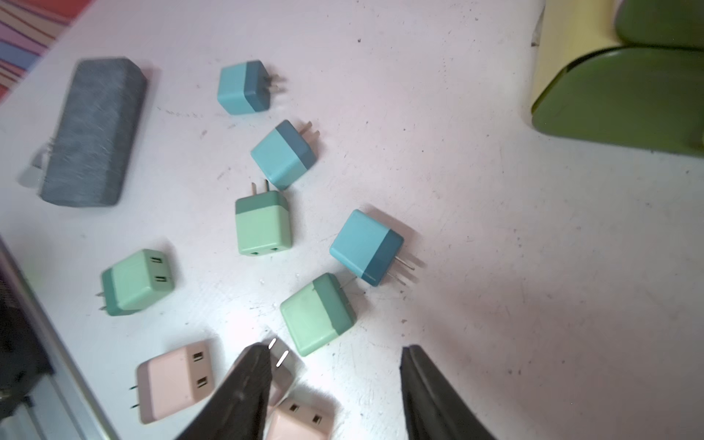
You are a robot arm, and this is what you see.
camera depth of the mint green plug at pixel (x=318, y=313): 17.6 cm
farther-by the spot at (x=94, y=28) vs the spot at (x=512, y=92): 12.9 cm
farther-by the spot at (x=201, y=345) vs the spot at (x=327, y=425): 3.2 cm
extra camera distance the spot at (x=322, y=180) compared to the spot at (x=591, y=32): 8.5 cm
viewer distance to the spot at (x=259, y=202): 20.7 cm
est. distance the spot at (x=512, y=92) to the mint green plug at pixel (x=318, y=313): 24.4 cm
